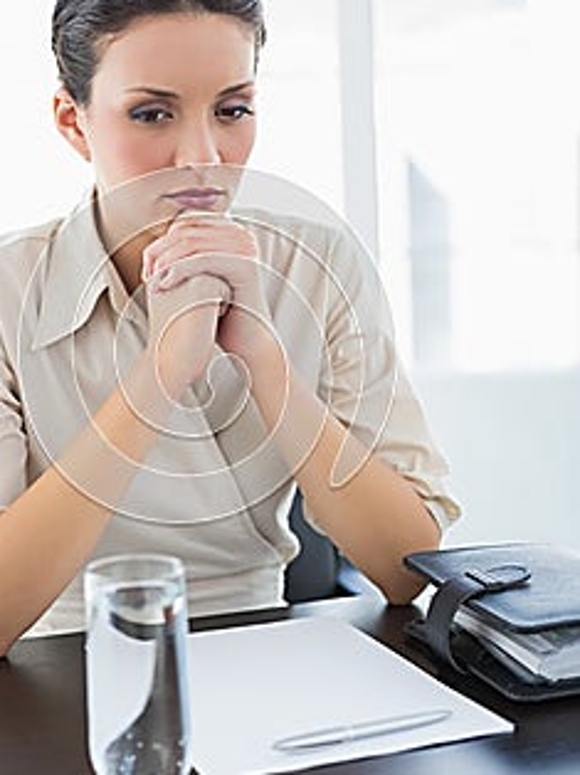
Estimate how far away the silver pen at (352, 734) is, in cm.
108.5
